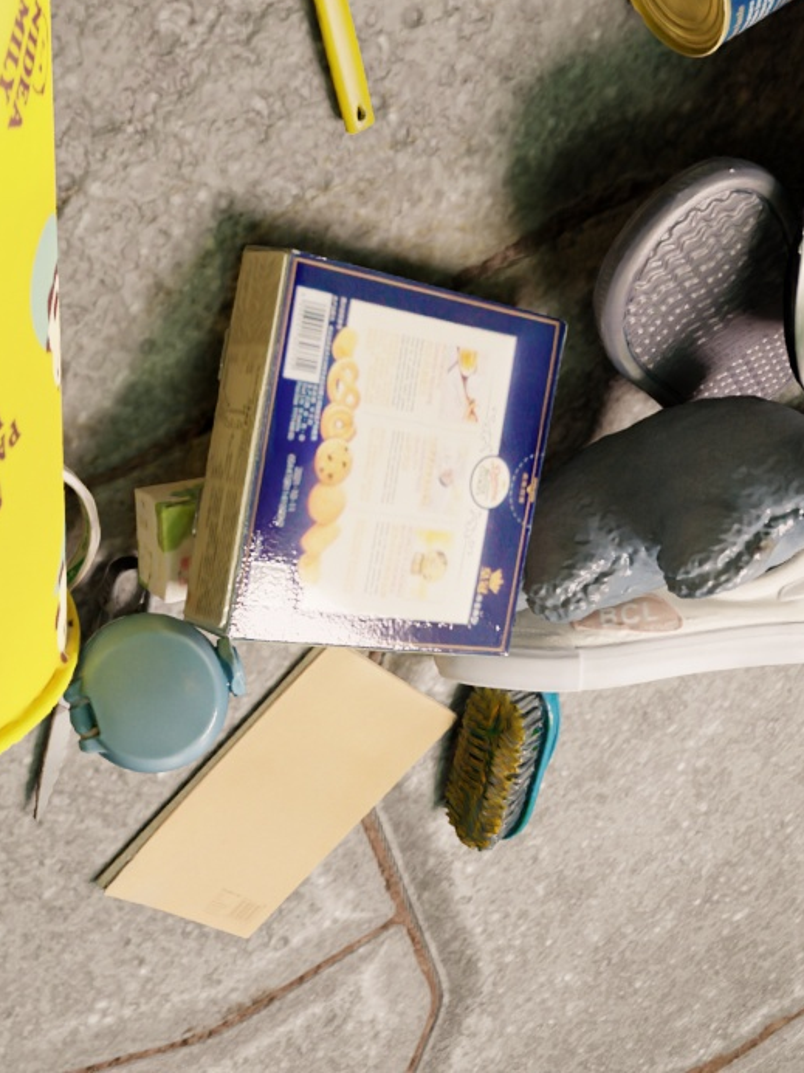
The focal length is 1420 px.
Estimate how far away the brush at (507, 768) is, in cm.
94.4
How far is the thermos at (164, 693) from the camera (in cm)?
62.9
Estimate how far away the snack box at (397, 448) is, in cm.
70.2
